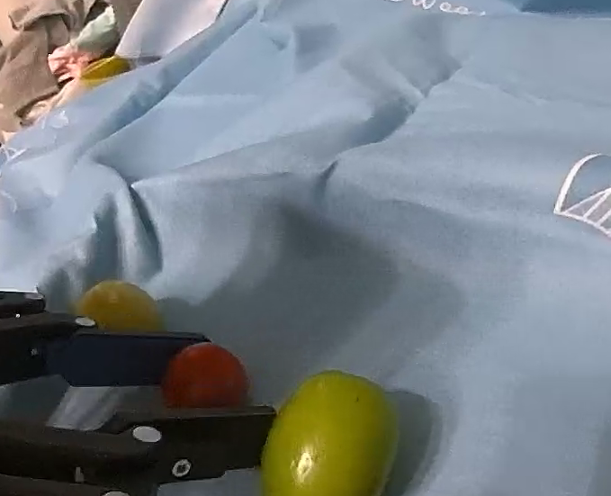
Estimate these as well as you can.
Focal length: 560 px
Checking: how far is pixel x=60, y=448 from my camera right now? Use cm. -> Pixel x=60, y=448 sits about 10.3cm away.
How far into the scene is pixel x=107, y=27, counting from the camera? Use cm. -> I'd estimate 63.9cm.
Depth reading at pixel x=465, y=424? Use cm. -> I'd estimate 14.2cm.
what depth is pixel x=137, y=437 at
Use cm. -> About 11.8cm.
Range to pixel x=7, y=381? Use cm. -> 15.3cm, roughly.
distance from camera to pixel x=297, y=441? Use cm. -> The camera is 13.1cm from pixel x=297, y=441.
